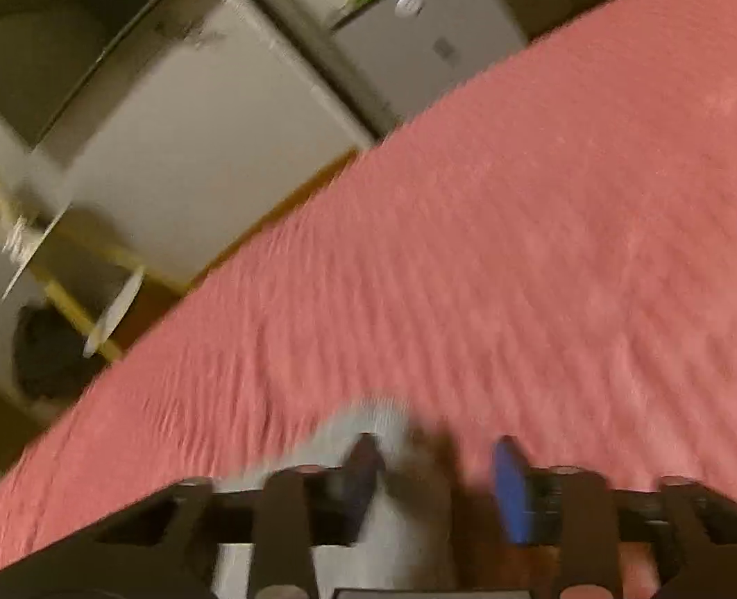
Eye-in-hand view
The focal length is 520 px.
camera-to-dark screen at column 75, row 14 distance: 136.9 centimetres.
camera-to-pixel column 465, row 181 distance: 35.5 centimetres.
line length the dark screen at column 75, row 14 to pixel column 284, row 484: 191.7 centimetres.
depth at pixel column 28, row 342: 183.3 centimetres.
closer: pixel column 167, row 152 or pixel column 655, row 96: Pixel column 655, row 96.
